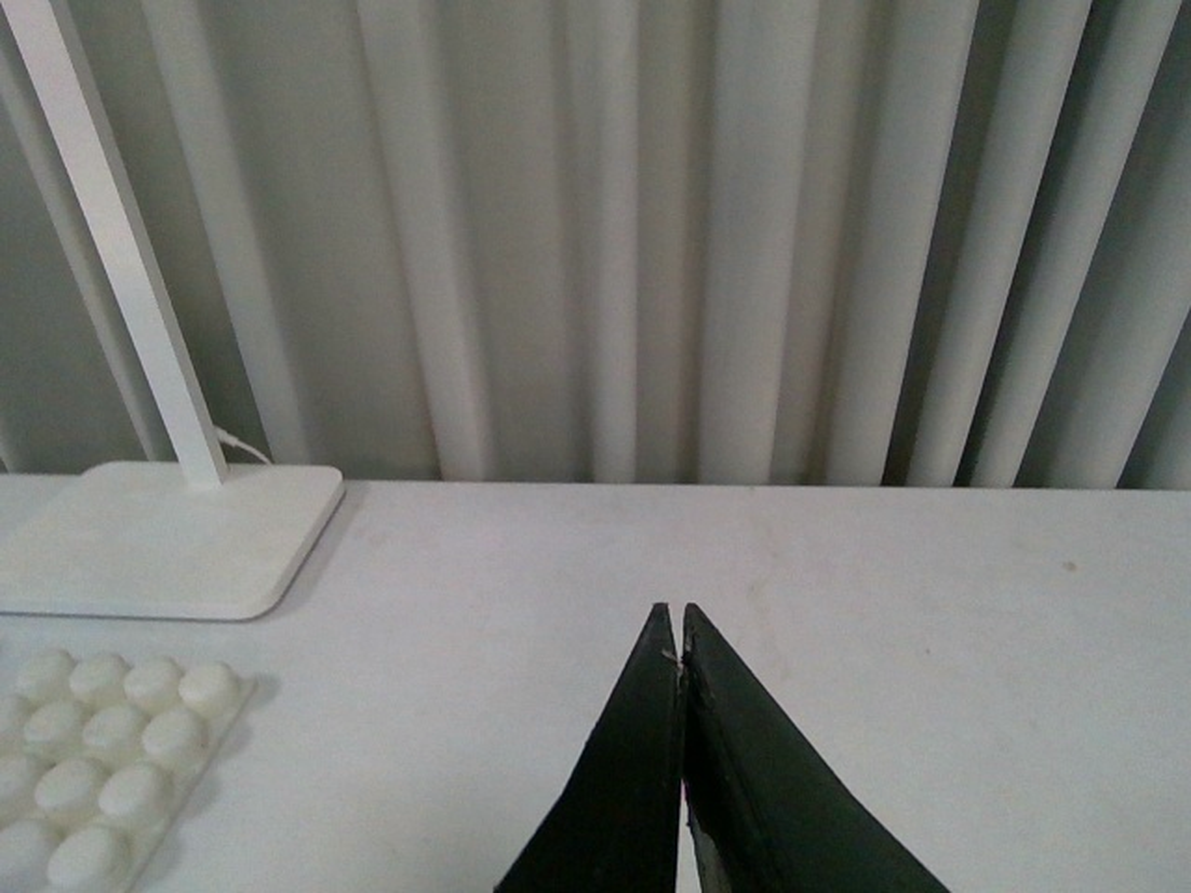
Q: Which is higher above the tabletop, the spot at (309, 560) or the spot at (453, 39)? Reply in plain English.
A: It's the spot at (453, 39).
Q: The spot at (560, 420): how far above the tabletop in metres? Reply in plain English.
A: It's 0.016 metres up.
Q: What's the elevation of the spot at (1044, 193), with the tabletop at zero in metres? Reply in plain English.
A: It's 0.209 metres up.
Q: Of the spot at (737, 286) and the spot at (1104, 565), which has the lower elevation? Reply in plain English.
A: The spot at (1104, 565) is lower.
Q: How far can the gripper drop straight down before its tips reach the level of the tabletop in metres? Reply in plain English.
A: The tips are 0.244 metres up.
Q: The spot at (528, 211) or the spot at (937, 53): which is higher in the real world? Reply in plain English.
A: The spot at (937, 53) is higher.
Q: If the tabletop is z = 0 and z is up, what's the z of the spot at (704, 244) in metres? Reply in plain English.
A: It's 0.171 metres up.
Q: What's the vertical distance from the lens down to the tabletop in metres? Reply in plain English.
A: The camera is at 0.314 metres.
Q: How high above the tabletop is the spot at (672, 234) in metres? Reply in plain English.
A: Its height is 0.177 metres.
